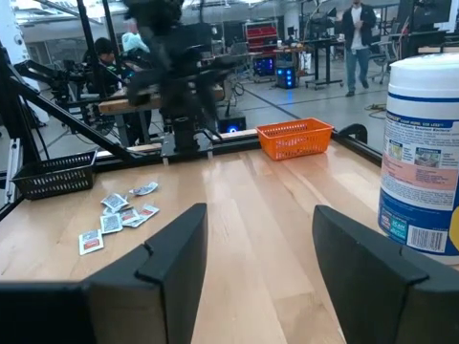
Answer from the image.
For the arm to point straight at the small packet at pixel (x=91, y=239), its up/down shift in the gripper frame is 19.6 cm down.
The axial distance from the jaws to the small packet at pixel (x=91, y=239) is 29.6 cm.
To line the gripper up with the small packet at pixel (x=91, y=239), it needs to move 21.6 cm left.
